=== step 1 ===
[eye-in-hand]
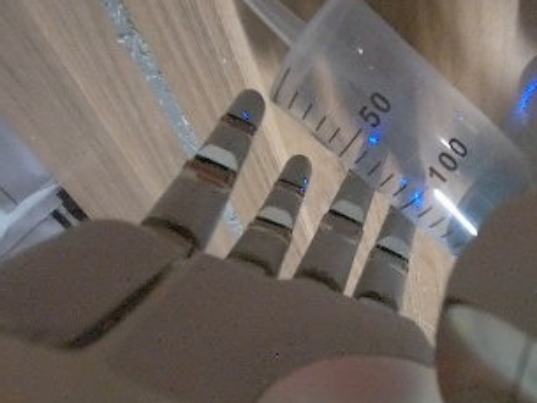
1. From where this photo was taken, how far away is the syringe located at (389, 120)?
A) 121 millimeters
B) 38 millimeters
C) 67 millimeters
A) 121 millimeters
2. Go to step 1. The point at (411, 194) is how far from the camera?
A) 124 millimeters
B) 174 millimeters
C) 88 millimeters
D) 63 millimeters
A) 124 millimeters
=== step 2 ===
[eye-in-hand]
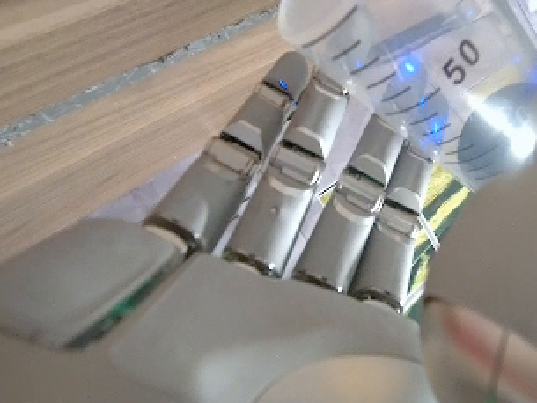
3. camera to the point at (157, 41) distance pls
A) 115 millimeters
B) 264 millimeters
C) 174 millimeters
B) 264 millimeters
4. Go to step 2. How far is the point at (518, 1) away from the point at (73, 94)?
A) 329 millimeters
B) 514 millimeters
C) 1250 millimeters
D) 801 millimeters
D) 801 millimeters
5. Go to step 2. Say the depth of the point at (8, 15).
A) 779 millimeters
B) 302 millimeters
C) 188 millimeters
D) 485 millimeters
C) 188 millimeters
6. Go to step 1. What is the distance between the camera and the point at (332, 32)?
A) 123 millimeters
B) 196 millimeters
A) 123 millimeters
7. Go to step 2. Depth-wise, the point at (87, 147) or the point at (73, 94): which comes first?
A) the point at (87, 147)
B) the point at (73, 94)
B) the point at (73, 94)
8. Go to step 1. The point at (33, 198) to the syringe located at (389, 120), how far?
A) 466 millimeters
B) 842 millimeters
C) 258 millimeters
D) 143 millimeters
A) 466 millimeters
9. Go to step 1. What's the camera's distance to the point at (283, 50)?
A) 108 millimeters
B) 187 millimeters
B) 187 millimeters
